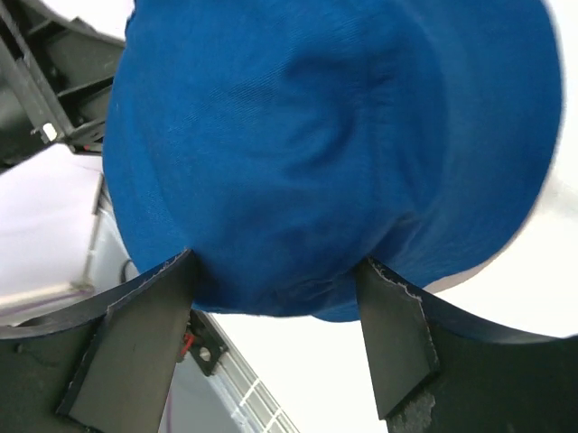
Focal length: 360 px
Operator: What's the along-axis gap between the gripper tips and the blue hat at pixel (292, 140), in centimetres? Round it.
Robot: about 1 centimetre
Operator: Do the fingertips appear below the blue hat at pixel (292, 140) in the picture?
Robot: yes
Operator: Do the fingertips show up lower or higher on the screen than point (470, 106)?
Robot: lower
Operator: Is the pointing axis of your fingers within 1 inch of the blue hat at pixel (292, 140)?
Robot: no
